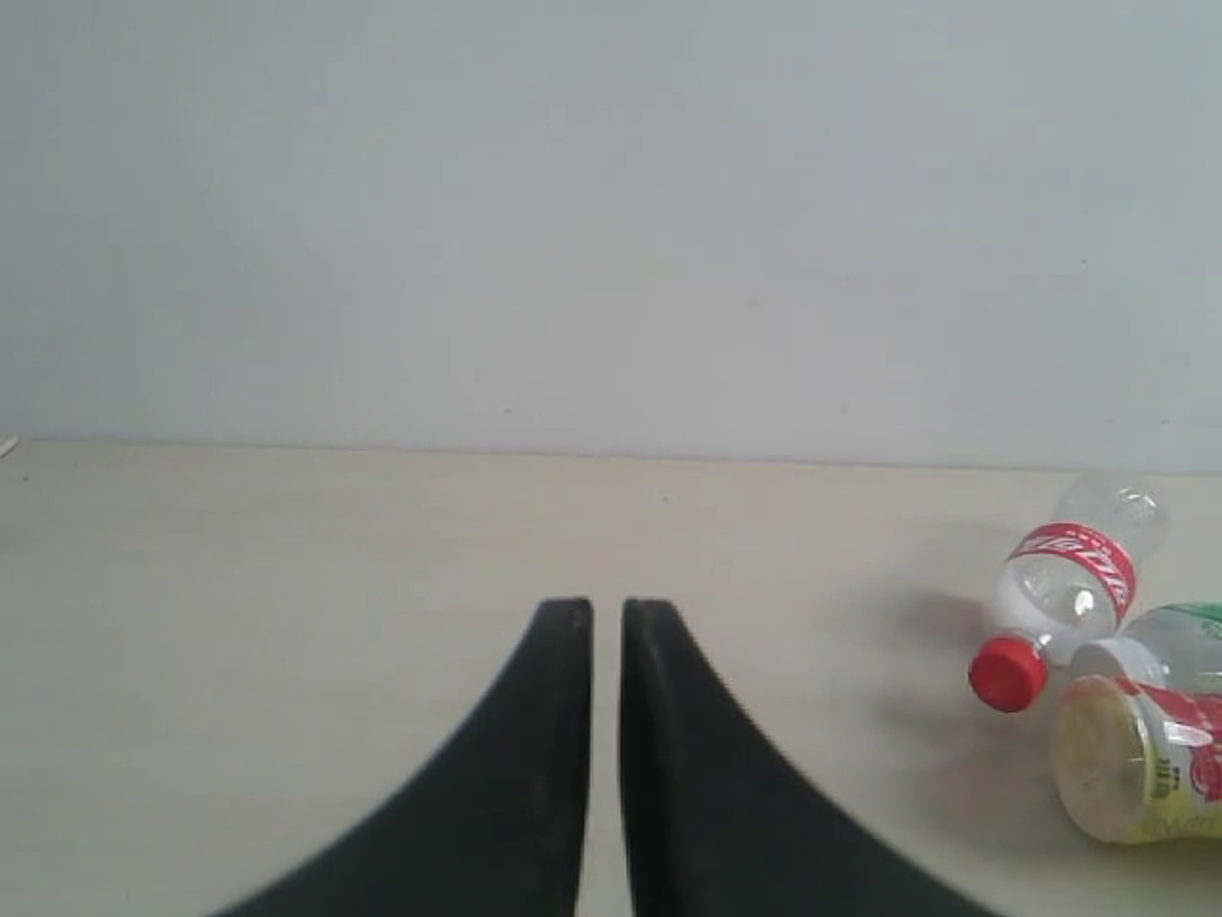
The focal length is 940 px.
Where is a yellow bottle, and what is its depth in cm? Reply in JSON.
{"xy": [1135, 746], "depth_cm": 34.8}
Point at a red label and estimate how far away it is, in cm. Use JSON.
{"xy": [1075, 543], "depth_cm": 48.6}
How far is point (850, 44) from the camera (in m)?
0.567
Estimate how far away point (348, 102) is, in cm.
58.0
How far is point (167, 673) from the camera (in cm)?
46.2
